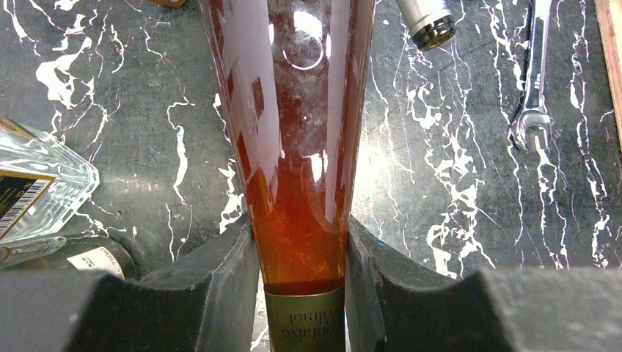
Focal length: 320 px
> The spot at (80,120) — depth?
The spot at (80,120) sits about 24.5 centimetres away.
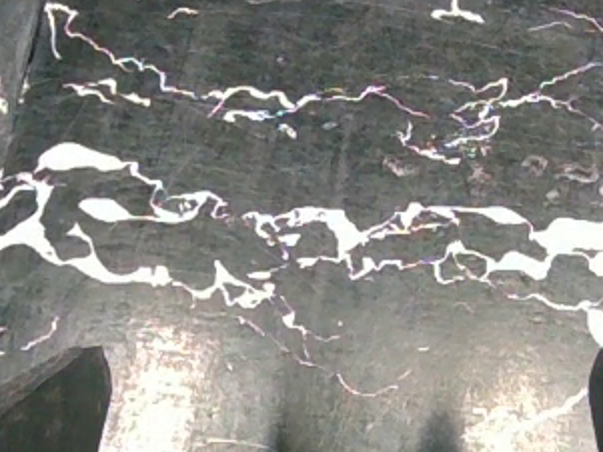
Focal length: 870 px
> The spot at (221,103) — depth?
The spot at (221,103) sits about 27.6 centimetres away.
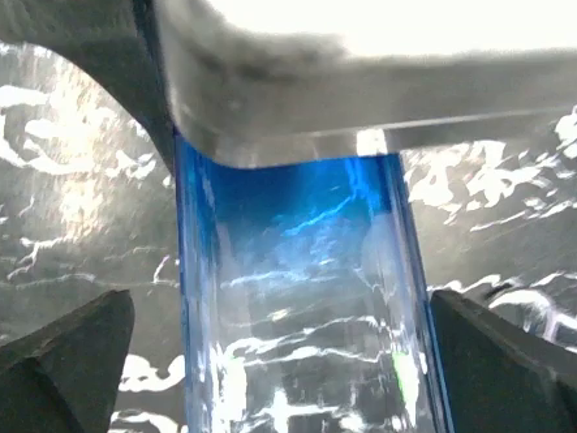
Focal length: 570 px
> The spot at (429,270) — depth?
The spot at (429,270) sits about 32.7 centimetres away.
